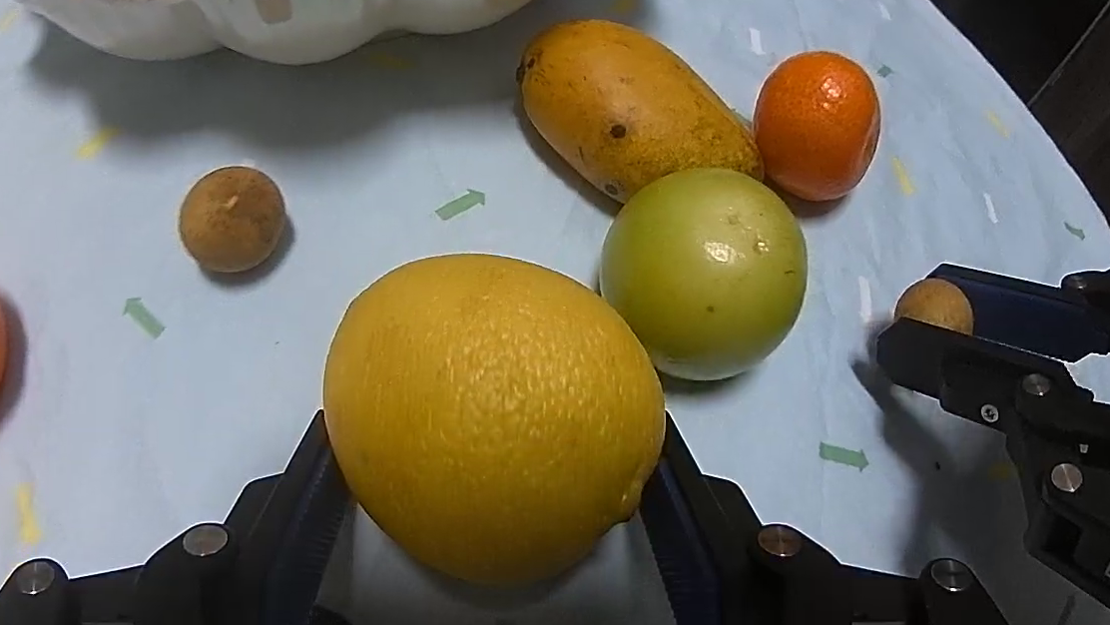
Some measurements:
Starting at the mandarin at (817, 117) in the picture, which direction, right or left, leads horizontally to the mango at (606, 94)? Left.
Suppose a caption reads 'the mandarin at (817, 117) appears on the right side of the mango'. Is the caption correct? Yes.
